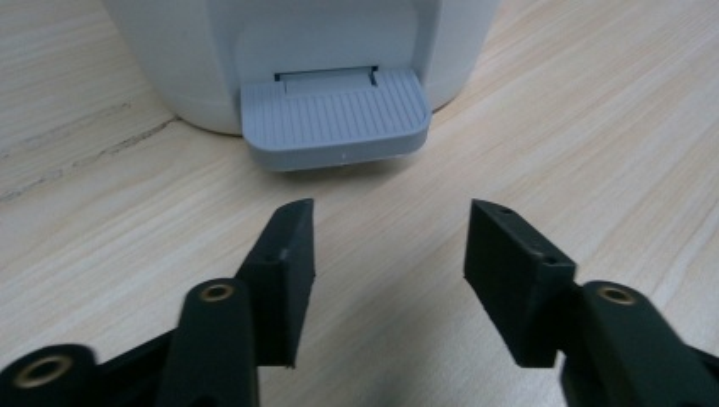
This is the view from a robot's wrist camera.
distance camera to the grey ribbed pedal at [334, 119]: 13 centimeters
the grey ribbed pedal at [334, 119] distance from point [613, 100]: 15 centimeters
closest to lens, point [384, 124] or point [606, 89]: Point [384, 124]
point [613, 100] camera range: 19 centimeters
measured distance point [36, 289] to point [548, 51]: 26 centimeters
viewer distance to point [457, 382]: 11 centimeters
